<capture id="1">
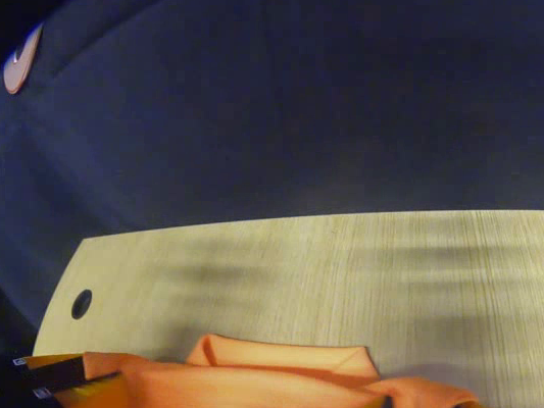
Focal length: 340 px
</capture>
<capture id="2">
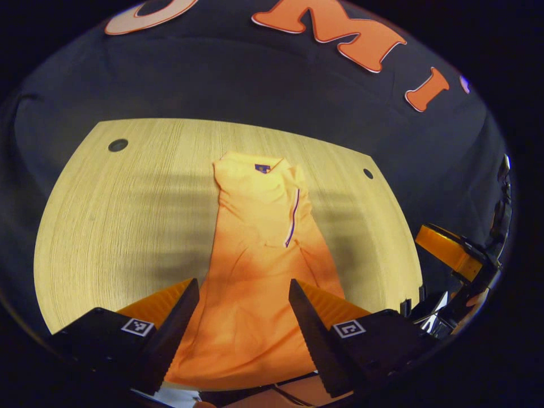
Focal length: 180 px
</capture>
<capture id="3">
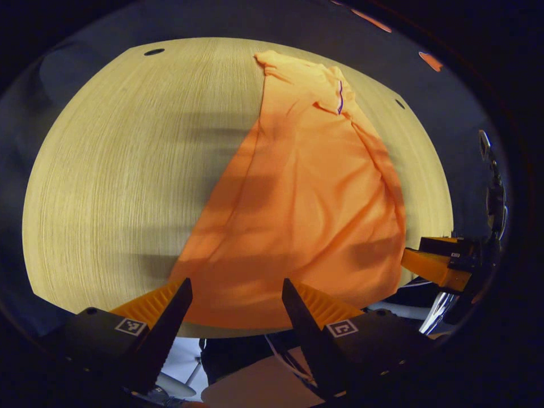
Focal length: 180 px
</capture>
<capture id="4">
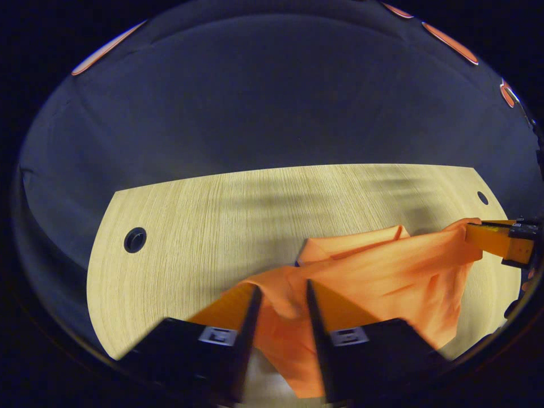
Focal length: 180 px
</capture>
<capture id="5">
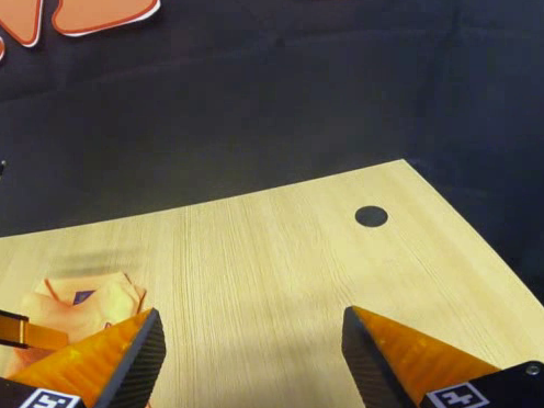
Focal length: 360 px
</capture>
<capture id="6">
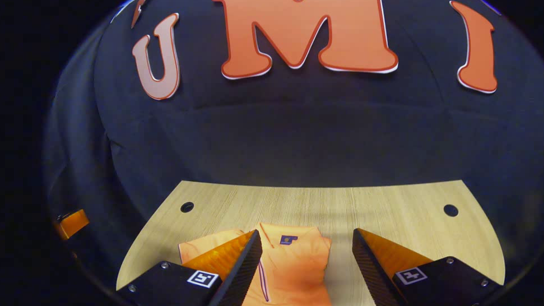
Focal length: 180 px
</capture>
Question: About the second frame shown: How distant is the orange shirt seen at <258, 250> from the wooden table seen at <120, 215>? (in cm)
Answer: distance from the wooden table seen at <120, 215> to the orange shirt seen at <258, 250> is roughly 26.3 cm

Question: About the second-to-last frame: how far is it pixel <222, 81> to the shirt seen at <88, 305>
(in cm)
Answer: The 3D distance between pixel <222, 81> and the shirt seen at <88, 305> comes to 40.5 cm.

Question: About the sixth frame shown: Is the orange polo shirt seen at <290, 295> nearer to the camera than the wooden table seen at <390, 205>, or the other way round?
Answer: Of the wooden table seen at <390, 205> and the orange polo shirt seen at <290, 295>, the one in front from the camera's view is the orange polo shirt.

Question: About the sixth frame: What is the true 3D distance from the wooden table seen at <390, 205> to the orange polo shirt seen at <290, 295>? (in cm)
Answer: The Euclidean distance from the wooden table seen at <390, 205> to the orange polo shirt seen at <290, 295> measures 36.5 cm.

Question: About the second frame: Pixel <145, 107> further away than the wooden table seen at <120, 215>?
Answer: yes

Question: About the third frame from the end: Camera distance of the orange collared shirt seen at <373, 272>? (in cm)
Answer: The camera sees the orange collared shirt seen at <373, 272> at a depth of 19.8 cm.

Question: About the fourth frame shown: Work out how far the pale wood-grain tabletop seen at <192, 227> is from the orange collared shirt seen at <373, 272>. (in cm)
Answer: distance from the pale wood-grain tabletop seen at <192, 227> to the orange collared shirt seen at <373, 272> is roughly 29.8 cm

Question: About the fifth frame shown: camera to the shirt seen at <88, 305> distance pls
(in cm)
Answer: The distance from the camera to the shirt seen at <88, 305> is 42.5 cm.

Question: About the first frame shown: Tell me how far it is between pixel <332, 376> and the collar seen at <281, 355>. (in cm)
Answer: A straight line from pixel <332, 376> to the collar seen at <281, 355> would be 4.6 cm long.

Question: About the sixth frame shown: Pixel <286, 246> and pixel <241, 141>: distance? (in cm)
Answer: distance from pixel <286, 246> to pixel <241, 141> is roughly 31.7 cm

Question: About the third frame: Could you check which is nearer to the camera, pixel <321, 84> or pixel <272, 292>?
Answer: Of the two, pixel <321, 84> and pixel <272, 292>, the one nearest the camera is pixel <272, 292>.

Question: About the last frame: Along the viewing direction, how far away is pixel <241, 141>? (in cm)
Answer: The camera sees pixel <241, 141> at a depth of 47.9 cm.

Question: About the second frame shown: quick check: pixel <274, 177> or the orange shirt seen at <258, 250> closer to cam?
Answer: Between pixel <274, 177> and the orange shirt seen at <258, 250>, the one closer to the camera is the orange shirt seen at <258, 250>.

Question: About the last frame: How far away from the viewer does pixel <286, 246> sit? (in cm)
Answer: Pixel <286, 246> has a depth from the camera of 34.2 cm.

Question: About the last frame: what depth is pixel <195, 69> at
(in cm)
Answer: From where the picture was taken, pixel <195, 69> is about 36.4 cm away.

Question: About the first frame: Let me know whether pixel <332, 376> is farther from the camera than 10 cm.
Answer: yes

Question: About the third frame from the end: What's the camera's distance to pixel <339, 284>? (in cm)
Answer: From the lens, pixel <339, 284> is about 19.3 cm away.

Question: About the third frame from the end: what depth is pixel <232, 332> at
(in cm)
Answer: The estimated depth of pixel <232, 332> from the camera is 6.4 cm.

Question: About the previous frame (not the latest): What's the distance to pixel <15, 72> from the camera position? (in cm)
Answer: The camera depth at pixel <15, 72> is 37.1 cm.

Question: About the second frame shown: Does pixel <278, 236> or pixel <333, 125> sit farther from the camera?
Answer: Comparing pixel <333, 125> and pixel <278, 236>, the more distant object is pixel <333, 125>.

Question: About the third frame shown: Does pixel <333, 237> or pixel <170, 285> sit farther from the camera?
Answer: Ranking pixel <333, 237> and pixel <170, 285> by depth, the farther comes out as pixel <333, 237>.

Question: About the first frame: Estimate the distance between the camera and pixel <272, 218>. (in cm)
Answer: The z-distance from the camera to pixel <272, 218> is 39.1 cm.

